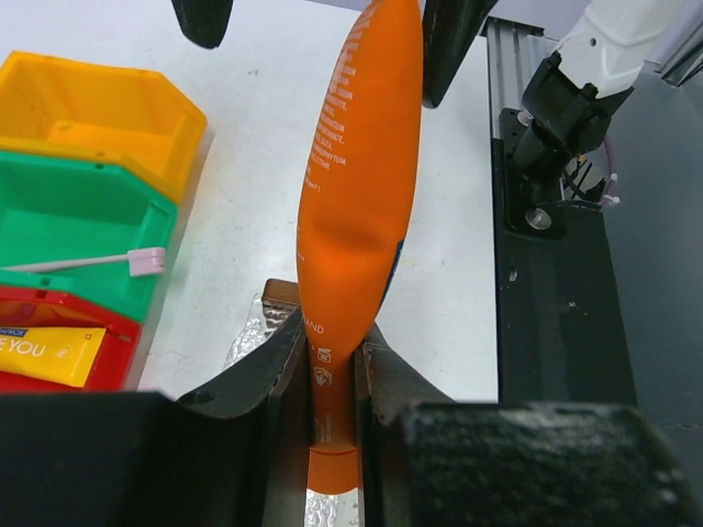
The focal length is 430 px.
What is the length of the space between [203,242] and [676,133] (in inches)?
26.03

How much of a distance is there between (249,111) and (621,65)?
15.30 inches

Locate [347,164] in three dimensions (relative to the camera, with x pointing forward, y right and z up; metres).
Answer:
(0.089, 0.000, 0.021)

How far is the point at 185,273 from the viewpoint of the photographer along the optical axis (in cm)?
41.3

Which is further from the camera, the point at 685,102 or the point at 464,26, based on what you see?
the point at 685,102

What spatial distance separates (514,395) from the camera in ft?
1.30

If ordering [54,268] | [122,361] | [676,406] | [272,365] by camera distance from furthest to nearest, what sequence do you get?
[676,406] > [54,268] > [122,361] > [272,365]

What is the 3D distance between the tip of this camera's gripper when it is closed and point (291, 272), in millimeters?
283

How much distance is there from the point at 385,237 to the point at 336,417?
0.05 meters

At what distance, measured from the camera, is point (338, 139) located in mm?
88

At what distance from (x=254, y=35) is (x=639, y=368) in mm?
620

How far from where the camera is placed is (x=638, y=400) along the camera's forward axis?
410mm

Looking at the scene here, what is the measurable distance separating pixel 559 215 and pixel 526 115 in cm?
15.6

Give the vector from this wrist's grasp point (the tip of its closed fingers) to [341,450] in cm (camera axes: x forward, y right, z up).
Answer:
(-2.5, 0.3, -3.5)

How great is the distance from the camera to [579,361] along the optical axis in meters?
0.42

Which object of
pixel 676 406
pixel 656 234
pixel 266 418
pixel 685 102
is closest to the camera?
pixel 266 418

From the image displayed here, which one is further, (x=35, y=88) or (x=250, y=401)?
(x=35, y=88)

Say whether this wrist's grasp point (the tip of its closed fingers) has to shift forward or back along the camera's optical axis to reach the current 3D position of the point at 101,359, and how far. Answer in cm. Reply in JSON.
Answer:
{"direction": "forward", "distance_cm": 17.4}

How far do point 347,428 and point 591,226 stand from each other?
1.608ft

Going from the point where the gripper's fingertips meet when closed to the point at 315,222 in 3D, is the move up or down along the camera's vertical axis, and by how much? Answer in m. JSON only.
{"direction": "up", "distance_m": 0.028}

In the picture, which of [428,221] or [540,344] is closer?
[540,344]

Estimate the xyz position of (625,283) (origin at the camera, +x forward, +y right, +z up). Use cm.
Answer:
(47.4, 30.6, -1.7)

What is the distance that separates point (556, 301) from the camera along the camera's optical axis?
17.70 inches

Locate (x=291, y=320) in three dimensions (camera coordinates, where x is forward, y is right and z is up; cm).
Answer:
(12.8, -1.7, -1.5)

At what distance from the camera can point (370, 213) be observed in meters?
0.09

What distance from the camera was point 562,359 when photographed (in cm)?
41.9

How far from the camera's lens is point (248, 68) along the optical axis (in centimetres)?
56.1
